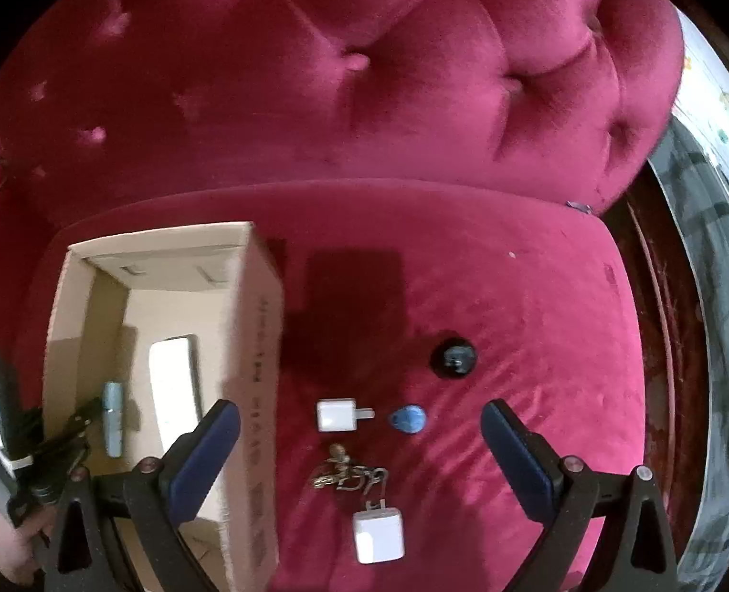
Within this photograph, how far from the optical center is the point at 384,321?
0.274 m

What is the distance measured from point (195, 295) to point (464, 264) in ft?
0.944

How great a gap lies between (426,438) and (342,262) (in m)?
0.188

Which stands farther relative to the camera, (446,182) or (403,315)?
(446,182)

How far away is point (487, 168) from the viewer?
33.3cm

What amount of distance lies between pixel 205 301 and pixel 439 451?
10.76 inches

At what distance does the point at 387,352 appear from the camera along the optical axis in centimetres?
26.4

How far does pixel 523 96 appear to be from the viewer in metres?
0.250

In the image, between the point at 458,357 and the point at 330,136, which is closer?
the point at 458,357

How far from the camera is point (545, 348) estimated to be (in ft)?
0.881

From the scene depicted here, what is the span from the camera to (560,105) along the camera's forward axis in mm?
238

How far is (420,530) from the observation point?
20.6 centimetres

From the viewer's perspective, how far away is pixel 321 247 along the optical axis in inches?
11.92

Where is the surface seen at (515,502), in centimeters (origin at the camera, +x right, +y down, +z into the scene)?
(15.6, 20.7, 21.6)

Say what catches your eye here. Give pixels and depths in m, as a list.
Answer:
- white plug adapter (337, 416): 0.219 m
- box (258, 344): 0.204 m
- blue teardrop tag (407, 420): 0.240 m
- metal keychain (349, 473): 0.223 m
- tufted red backrest (416, 82): 0.247 m

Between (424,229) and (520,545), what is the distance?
14.64 inches

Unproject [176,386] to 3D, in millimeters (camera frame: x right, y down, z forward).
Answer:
(-171, 79, 219)

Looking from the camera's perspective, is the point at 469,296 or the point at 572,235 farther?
the point at 572,235
